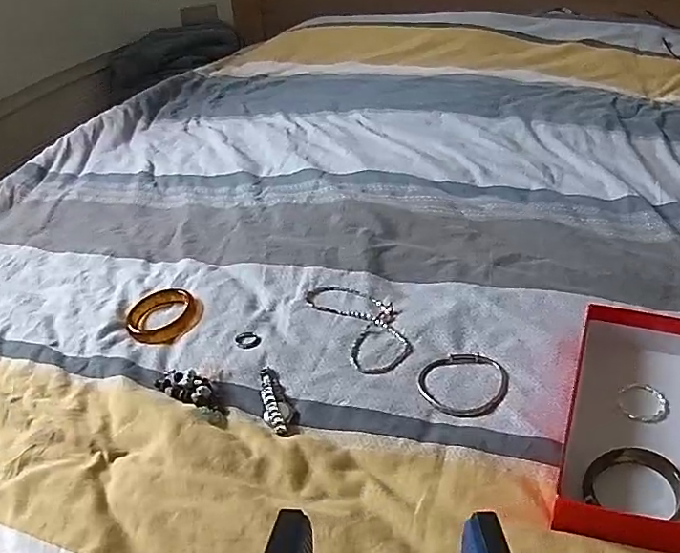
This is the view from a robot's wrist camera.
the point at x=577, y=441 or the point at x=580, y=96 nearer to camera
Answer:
point at x=577, y=441
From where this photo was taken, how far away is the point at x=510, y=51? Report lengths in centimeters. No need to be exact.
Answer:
143
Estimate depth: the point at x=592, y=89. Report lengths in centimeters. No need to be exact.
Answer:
124
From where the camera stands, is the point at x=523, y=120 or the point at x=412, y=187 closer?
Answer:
point at x=412, y=187
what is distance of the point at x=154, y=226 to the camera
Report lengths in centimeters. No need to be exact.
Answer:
78
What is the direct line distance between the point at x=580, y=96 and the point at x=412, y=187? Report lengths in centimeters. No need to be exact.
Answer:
64
